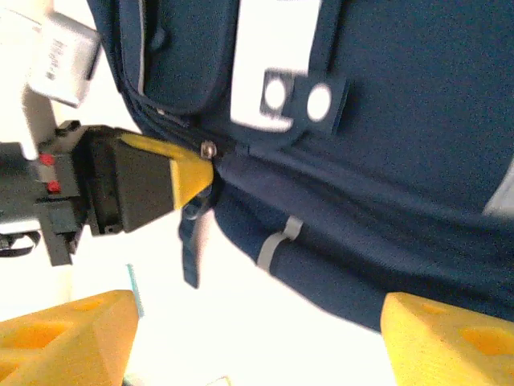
Query: A hand reaching in from which edge of the photo is more likely to knock the bag at (354, 120), left or right?
Result: right
Query: If the bag at (354, 120) were pushed directly away from the centre of the photo, which way would it move in the image, right or left?
Result: right
